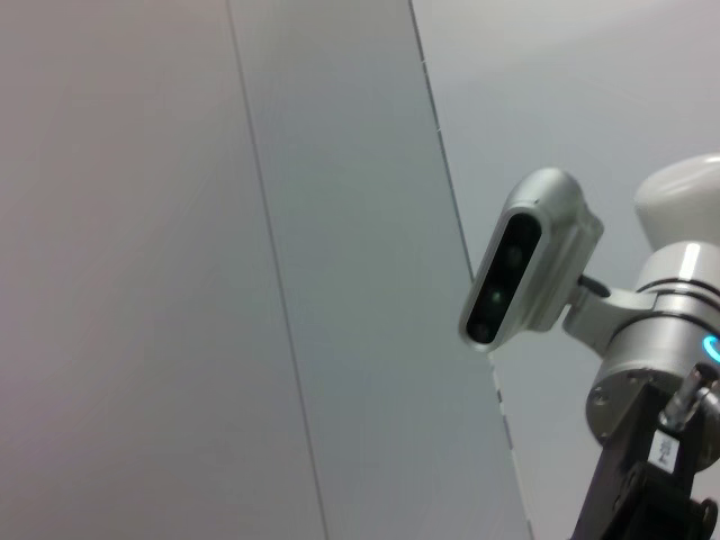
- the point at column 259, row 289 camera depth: 0.577 m.
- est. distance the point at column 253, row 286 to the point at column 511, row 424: 0.469 m.
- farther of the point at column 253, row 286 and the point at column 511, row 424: The point at column 511, row 424.
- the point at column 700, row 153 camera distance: 0.777 m.
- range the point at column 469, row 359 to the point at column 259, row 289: 0.372 m.
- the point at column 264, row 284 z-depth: 0.586 m.
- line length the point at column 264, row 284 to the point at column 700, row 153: 0.523 m.
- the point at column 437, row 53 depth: 0.945 m.
